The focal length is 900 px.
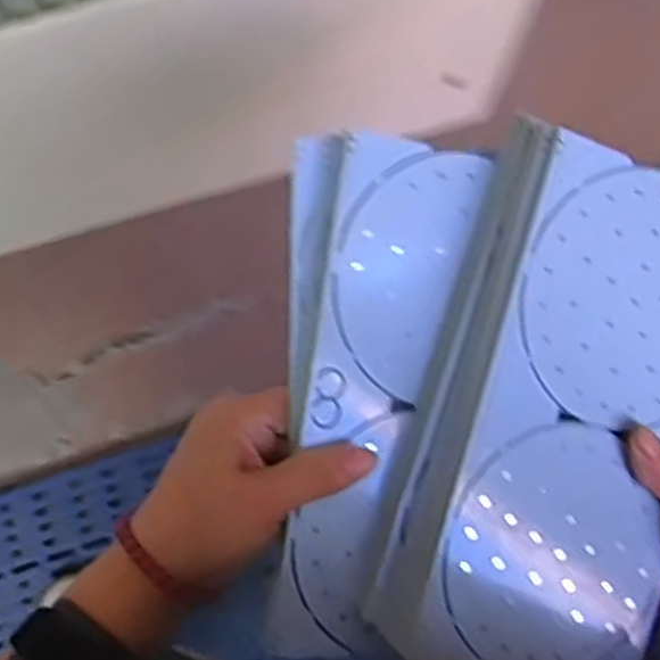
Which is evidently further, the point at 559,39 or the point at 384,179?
the point at 559,39

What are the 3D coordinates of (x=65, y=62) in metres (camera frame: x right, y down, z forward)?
(-0.272, -0.276, 0.912)

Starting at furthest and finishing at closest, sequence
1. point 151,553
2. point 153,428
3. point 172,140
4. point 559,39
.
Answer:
point 559,39
point 153,428
point 172,140
point 151,553

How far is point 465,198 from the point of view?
1.397ft

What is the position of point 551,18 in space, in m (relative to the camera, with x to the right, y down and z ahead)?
(0.380, -0.537, 1.585)

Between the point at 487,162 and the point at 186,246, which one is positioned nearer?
the point at 487,162

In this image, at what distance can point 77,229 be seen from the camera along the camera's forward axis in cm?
99.6

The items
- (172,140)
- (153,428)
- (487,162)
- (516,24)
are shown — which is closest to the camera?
(487,162)

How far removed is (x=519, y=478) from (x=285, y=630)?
0.130m

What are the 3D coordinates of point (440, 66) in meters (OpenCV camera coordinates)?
(0.096, -0.229, 0.791)

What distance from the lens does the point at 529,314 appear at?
41.0cm

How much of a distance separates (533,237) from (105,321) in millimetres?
1088

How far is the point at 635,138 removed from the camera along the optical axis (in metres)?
1.648

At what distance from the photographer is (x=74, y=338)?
54.47 inches

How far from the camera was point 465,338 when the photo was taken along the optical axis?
16.34 inches

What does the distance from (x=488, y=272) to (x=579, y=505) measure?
11.8 cm

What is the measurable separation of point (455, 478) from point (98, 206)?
694 mm

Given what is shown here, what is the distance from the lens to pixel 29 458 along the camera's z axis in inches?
52.59

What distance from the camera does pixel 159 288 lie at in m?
1.409

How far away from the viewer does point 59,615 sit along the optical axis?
0.371 metres

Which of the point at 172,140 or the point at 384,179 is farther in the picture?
the point at 172,140

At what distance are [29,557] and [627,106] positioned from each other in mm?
1258

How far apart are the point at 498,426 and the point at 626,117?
1.379 m
